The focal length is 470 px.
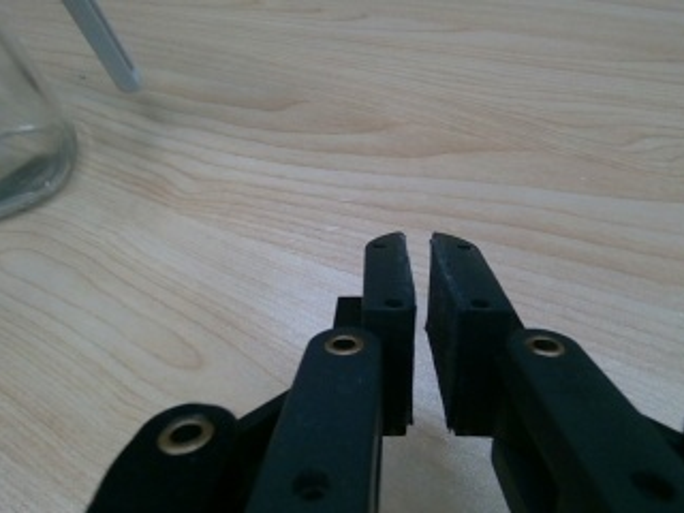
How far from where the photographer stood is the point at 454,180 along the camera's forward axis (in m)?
0.18

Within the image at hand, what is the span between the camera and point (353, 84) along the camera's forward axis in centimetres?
23.6

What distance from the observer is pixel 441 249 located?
0.10 meters

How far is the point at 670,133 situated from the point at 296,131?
162mm

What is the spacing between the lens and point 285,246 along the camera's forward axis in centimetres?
17.2

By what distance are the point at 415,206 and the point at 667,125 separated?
11.7 cm

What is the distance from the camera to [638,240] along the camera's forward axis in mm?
152

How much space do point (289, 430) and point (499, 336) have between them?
3.7cm

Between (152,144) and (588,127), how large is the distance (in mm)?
198

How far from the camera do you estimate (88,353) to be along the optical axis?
0.510 ft

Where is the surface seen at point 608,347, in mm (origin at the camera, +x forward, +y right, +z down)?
(130, 78, 27)

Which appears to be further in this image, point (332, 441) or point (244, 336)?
point (244, 336)

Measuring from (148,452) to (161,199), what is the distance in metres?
0.16

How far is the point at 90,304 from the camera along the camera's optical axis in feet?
0.55

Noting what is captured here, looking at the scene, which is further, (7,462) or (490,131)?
(490,131)

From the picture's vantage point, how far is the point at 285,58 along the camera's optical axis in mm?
262

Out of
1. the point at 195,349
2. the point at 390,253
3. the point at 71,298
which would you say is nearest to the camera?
the point at 390,253

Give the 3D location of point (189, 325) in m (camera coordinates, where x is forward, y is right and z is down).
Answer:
(0.156, -0.050, 0.023)

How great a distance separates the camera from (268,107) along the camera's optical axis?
0.763 feet

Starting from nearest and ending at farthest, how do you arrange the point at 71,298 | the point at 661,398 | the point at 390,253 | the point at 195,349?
the point at 390,253, the point at 661,398, the point at 195,349, the point at 71,298

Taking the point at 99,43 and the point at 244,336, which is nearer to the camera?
the point at 244,336

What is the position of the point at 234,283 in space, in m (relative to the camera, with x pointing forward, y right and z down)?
(0.165, -0.037, 0.009)

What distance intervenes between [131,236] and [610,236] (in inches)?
7.01
